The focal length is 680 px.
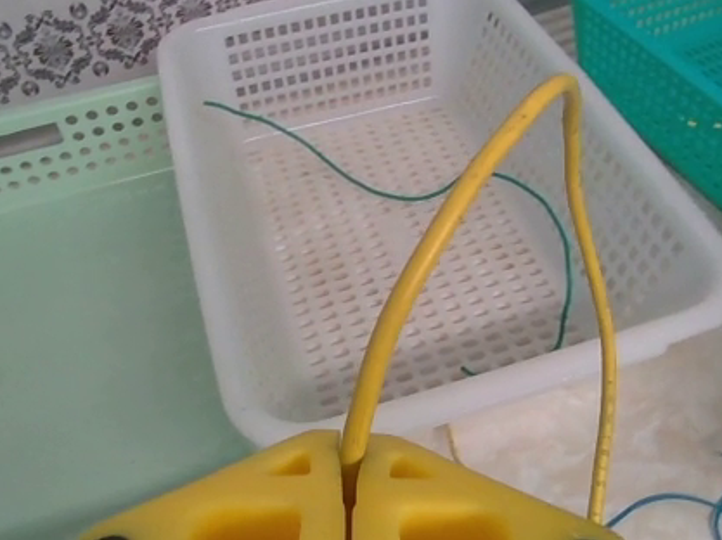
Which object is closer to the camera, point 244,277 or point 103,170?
point 244,277

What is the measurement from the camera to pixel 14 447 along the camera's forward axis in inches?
16.02

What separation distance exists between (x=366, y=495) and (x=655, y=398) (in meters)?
0.386

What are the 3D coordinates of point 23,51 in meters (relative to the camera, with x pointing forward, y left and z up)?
(0.528, 0.272, 0.176)

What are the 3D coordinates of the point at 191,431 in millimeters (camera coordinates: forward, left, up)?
(410, 101, -96)

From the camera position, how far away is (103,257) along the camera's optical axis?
0.491 metres

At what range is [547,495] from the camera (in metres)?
0.384

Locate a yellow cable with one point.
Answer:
(452, 224)

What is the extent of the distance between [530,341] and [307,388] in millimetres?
142

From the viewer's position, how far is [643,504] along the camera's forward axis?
0.379 m

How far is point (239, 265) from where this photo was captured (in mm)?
399

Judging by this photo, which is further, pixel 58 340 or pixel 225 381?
pixel 58 340

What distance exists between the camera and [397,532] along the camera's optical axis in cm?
6.9

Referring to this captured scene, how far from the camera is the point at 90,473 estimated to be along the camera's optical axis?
397 mm

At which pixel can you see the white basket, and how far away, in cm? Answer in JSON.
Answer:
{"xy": [322, 397], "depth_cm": 41.6}

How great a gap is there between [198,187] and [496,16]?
0.264m

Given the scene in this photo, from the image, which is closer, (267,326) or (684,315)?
(684,315)

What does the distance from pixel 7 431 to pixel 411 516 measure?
41.1 centimetres

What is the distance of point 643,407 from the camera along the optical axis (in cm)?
41.2
